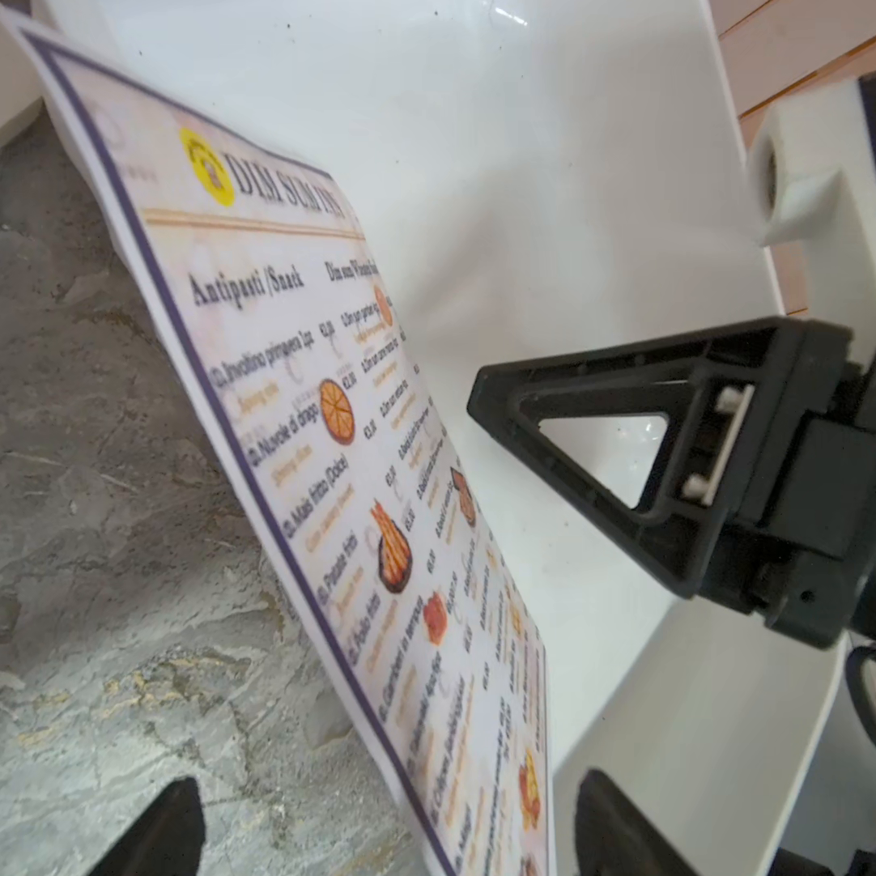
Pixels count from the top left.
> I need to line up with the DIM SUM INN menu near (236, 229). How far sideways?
left by 2.8 centimeters
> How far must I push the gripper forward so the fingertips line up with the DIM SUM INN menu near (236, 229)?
4.8 centimeters
